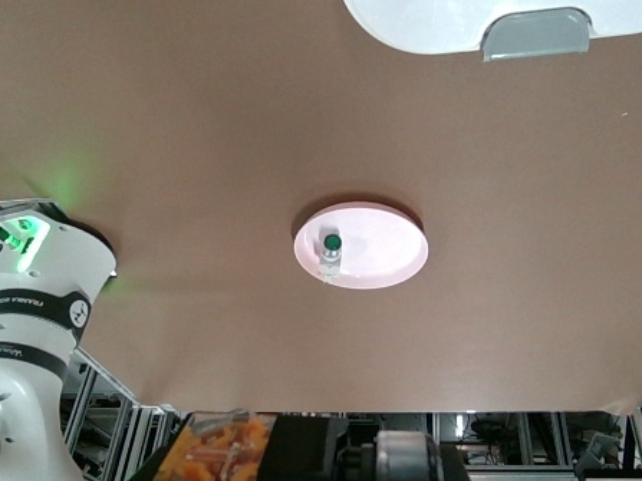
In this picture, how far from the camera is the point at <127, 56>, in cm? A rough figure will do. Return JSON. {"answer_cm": 57}
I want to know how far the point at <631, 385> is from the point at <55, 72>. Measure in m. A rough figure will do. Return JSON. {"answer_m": 1.13}
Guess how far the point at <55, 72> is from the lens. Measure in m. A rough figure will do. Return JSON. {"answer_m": 0.59}
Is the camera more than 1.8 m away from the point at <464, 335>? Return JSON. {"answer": false}
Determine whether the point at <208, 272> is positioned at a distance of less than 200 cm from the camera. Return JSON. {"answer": true}
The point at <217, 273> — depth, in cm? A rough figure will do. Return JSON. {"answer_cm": 86}
